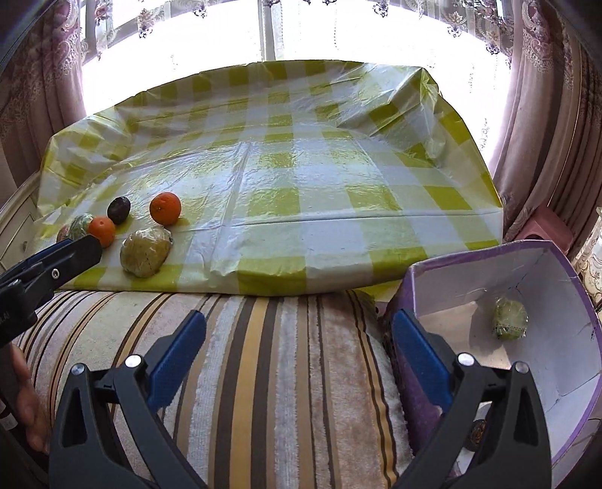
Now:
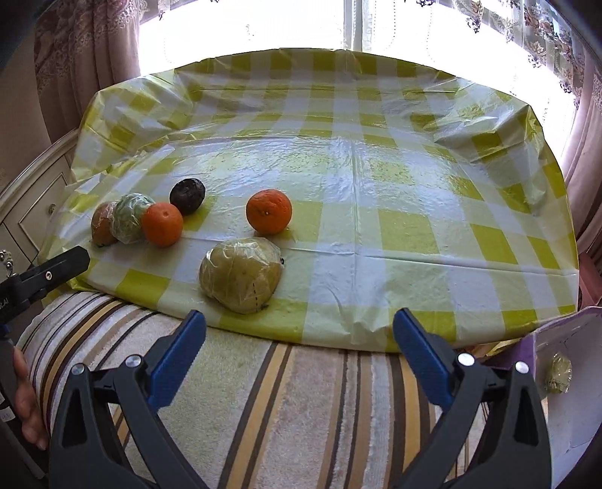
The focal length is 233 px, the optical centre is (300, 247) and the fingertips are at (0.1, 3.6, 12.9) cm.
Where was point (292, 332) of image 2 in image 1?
[171, 284]
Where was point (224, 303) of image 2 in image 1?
[133, 272]
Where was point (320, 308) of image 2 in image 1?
[191, 266]
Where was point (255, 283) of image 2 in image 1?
[146, 253]
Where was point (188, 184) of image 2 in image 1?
[118, 201]
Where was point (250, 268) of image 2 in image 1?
[143, 243]
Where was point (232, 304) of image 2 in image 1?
[136, 271]
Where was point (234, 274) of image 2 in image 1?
[135, 249]
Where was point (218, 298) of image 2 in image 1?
[130, 269]
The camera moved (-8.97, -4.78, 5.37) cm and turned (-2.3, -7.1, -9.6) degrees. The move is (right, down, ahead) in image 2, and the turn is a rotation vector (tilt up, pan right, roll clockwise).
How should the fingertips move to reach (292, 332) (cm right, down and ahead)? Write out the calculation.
In image 1: (171, 284)
Lens distortion: too large to triangulate
Depth by eye ≈ 14.3 cm
Right of the camera ≈ -0.5 cm
Down from the camera ≈ 5.5 cm
Offset = (right, down, depth) − fingertips = (-0.5, 5.5, 14.3) − (0.1, 3.6, 12.9) = (-0.6, 1.9, 1.4) cm
Between the fingers? no
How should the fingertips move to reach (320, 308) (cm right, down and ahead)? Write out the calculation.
In image 1: (191, 266)
Lens distortion: too large to triangulate
Depth by eye ≈ 15.5 cm
Right of the camera = (x − centre x) × depth ÷ focal length = (320 − 300) × 15.5 ÷ 233 = 1.3 cm
Down from the camera = (y − centre y) × depth ÷ focal length = (308 − 247) × 15.5 ÷ 233 = 4.1 cm
Offset = (right, down, depth) − fingertips = (1.3, 4.1, 15.5) − (0.1, 3.6, 12.9) = (1.2, 0.5, 2.6) cm
Between the fingers? no
